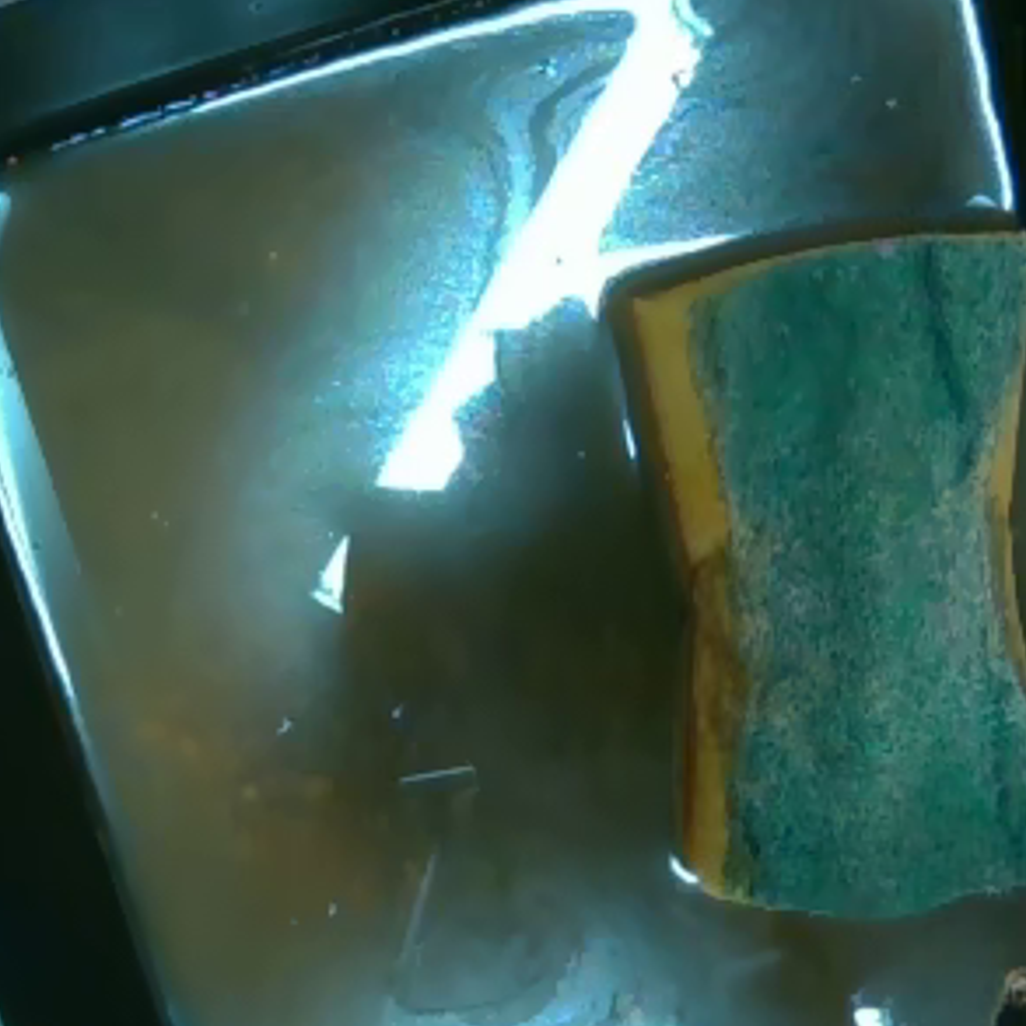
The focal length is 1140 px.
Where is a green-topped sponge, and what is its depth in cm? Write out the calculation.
Position in the image: (831, 365)
Opposite edges: (829, 250), (857, 915)
Apparent size = sqrt((857 - 829)^2 + (915 - 250)^2) = 666 px
True size: about 9.3 cm
Depth = focal length * true size / apparent size = 1140 * 9.3 / 666 = 15.9 cm
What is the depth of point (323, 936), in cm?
20.8
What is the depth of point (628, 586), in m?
0.19
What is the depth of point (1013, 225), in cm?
17.0
